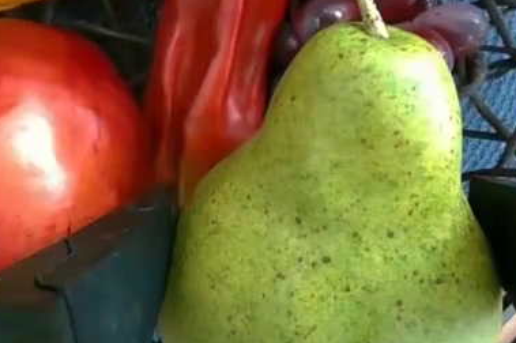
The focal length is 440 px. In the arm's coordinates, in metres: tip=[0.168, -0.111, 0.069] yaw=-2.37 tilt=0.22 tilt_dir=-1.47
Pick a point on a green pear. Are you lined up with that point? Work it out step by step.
Green pear: pixel (335, 204)
Spot straight below the gripper: (325, 196)
Offset right in the image ≈ -0.004 m
Offset up in the image ≈ 0.007 m
Image right, in the arm's axes = (cos(yaw), sin(yaw)) = (cos(-2.37), sin(-2.37)) = (-0.717, -0.697)
Image up, in the arm's axes = (-sin(yaw), cos(yaw)) = (0.697, -0.717)
Move = offset right × image right + offset up × image up = -0.004 × (-0.717, -0.697) + 0.007 × (0.697, -0.717) = (0.008, -0.002) m
Target = tip + move = (0.168, -0.111) + (0.008, -0.002) = (0.176, -0.113) m
Length of the move = √(0.008² + (-0.002)²) = 0.008 m
Lined up (within 0.02 m)? 0.008 < 0.02, so yes
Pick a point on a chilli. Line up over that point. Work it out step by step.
Chilli: pixel (219, 27)
Spot straight below the gripper: (325, 196)
Offset right in the image ≈ -0.025 m
Offset up in the image ≈ 0.041 m
Image right, in the arm's axes = (cos(yaw), sin(yaw)) = (cos(-2.37), sin(-2.37)) = (-0.717, -0.697)
Image up, in the arm's axes = (-sin(yaw), cos(yaw)) = (0.697, -0.717)
Move = offset right × image right + offset up × image up = -0.025 × (-0.717, -0.697) + 0.041 × (0.697, -0.717) = (0.047, -0.012) m
Target = tip + move = (0.168, -0.111) + (0.047, -0.012) = (0.215, -0.123) m
Length of the move = √(0.047² + (-0.012)²) = 0.049 m
Lined up already (within 0.02 m)? 0.049 ≥ 0.02, so no
